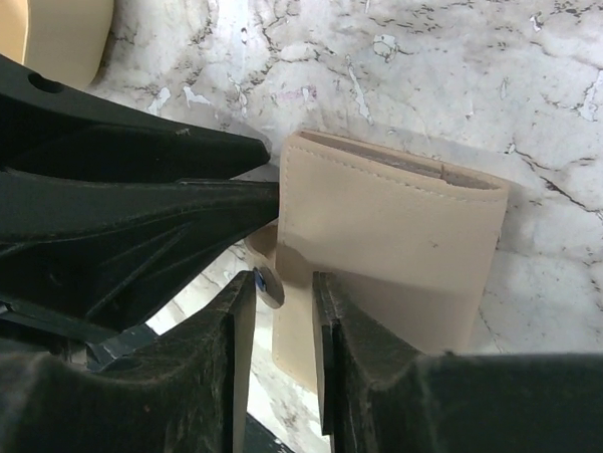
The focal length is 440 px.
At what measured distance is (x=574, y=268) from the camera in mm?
119

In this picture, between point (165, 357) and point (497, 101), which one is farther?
point (497, 101)

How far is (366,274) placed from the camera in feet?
0.460

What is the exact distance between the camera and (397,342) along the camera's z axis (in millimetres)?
86

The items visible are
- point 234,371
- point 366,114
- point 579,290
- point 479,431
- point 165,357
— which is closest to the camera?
point 479,431

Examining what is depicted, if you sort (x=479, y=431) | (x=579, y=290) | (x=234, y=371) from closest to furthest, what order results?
(x=479, y=431), (x=234, y=371), (x=579, y=290)

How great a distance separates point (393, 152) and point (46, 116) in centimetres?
10.6

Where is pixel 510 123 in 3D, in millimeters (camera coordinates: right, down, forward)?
(57, -28, 118)

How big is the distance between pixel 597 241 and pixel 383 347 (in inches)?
2.88

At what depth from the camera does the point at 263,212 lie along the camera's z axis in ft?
0.521

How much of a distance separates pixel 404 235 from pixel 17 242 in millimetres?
100

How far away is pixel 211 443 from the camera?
7.5cm

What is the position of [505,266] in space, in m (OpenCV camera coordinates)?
(0.062, 0.012, 0.132)

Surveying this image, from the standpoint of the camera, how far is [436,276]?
0.128 meters

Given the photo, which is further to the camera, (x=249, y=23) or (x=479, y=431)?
(x=249, y=23)

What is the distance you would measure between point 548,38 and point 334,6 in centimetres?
6.5

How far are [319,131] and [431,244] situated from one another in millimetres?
61

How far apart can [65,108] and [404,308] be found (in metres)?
0.121

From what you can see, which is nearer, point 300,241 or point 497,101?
point 497,101

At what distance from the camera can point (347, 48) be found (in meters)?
0.141

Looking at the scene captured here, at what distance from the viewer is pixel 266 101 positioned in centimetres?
17.1

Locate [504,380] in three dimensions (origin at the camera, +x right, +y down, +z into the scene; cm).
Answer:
(1.5, 1.2, 3.3)

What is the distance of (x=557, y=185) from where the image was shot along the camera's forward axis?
115 mm
